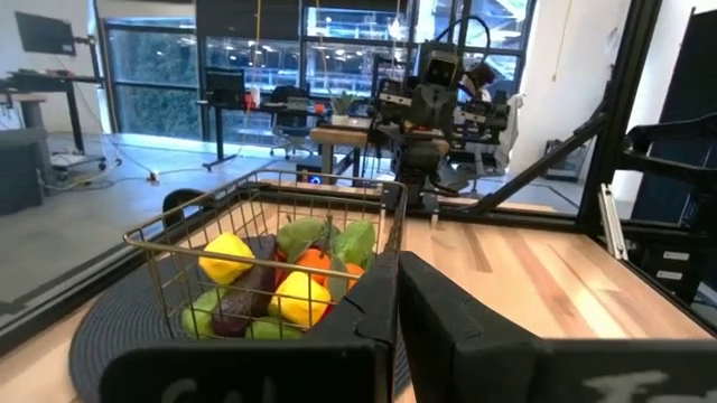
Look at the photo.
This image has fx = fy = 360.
Q: How far away from the fingertips is the produce at column 222, row 270, in mm? Roughly is fine.
A: 298
Q: Homework: in the wrist camera image, how far above or below the gripper axis is the eggplant at column 242, row 302, in mm? Roughly is fine.
A: down 146
Q: The eggplant at column 242, row 302 sits on which side of the fingers, left or right?
A: left
Q: how far do the fingers have to go forward to get to the eggplant at column 242, row 302
(Unit: mm) Roughly is fine.
A: 190
